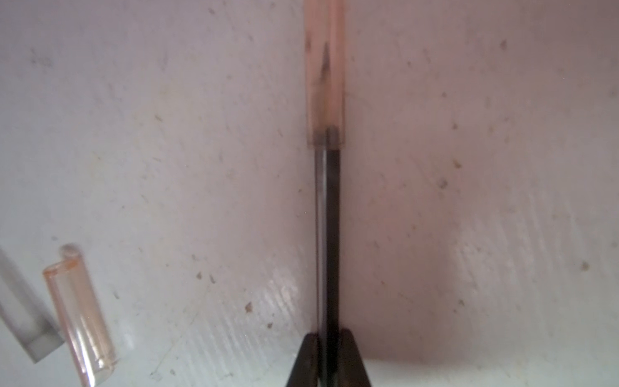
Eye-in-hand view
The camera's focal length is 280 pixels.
Operator: If you measured from the camera, would the spot at pixel column 113, row 113 or the spot at pixel column 582, row 156 be closer? Answer in a sentence.
Robot: It's the spot at pixel column 582, row 156.
Operator: how far away is the black pencil at column 327, row 240 from the camera in this shot
Tell me briefly.
Robot: Depth: 8.7 centimeters.
Operator: What's the depth to the pale orange protective cover at column 325, row 41? Answer in a sentence.
Robot: I'd say 7.4 centimeters.
Operator: For the spot at pixel column 30, row 203 and the spot at pixel column 108, row 60, which is farther from the camera? Tell me briefly.
Robot: Probably the spot at pixel column 30, row 203.
Operator: Distance of the spot at pixel column 291, row 3 from the lens? Tell me briefly.
Robot: Roughly 7.4 centimeters from the viewpoint.
